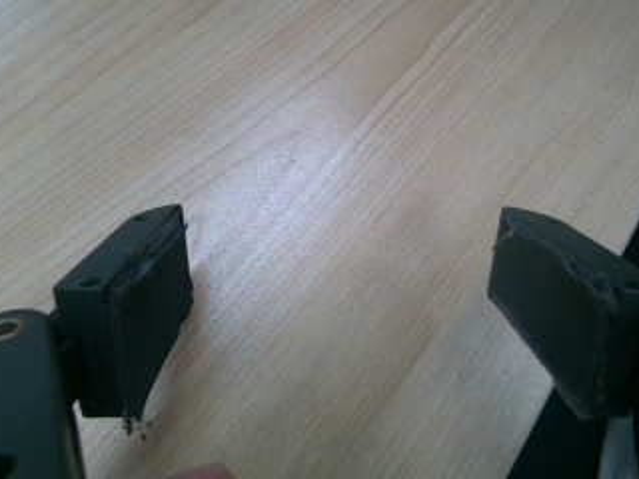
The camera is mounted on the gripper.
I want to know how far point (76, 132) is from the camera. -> 12.3 cm
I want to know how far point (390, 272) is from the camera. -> 12.1 cm
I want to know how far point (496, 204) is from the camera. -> 13.5 cm
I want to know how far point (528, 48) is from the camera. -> 16.1 cm
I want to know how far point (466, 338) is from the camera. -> 11.8 cm
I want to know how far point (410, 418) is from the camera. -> 10.8 cm
